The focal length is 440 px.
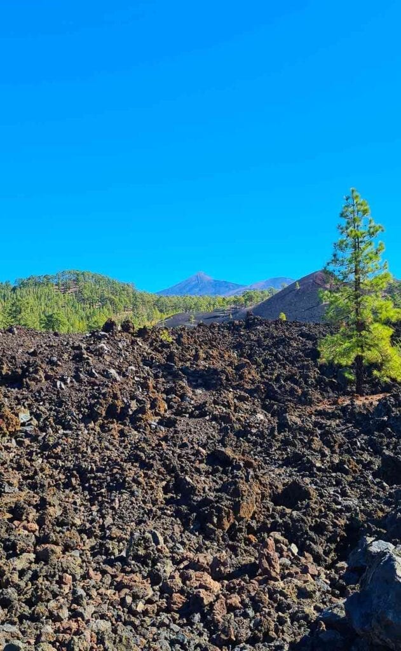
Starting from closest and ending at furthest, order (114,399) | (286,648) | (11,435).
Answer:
1. (286,648)
2. (11,435)
3. (114,399)

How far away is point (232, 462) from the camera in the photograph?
1082 centimetres

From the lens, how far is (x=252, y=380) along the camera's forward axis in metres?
18.5

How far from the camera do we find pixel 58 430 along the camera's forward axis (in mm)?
11570

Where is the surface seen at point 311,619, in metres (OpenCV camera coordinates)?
(1.44, 3.82, 5.71)

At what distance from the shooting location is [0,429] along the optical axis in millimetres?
10930

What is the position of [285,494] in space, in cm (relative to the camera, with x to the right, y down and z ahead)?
(185, 367, 957)

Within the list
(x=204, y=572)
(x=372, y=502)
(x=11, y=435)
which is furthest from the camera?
(x=11, y=435)

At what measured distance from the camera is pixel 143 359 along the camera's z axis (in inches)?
731

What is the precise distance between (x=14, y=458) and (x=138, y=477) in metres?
2.87

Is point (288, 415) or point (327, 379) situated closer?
point (288, 415)

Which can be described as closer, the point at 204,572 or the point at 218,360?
the point at 204,572

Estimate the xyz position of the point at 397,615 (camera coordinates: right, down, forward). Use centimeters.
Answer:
(199, 293, 445)

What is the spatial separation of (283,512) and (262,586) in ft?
8.39

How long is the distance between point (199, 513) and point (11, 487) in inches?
148

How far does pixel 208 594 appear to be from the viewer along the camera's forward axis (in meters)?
6.29

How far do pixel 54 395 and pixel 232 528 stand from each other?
7.17 metres

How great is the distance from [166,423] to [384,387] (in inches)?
407

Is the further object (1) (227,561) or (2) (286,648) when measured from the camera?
(1) (227,561)

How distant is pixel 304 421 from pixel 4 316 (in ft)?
212

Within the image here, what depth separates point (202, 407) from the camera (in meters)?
14.8

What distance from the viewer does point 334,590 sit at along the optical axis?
6.46 m

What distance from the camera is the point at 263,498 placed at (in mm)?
9398
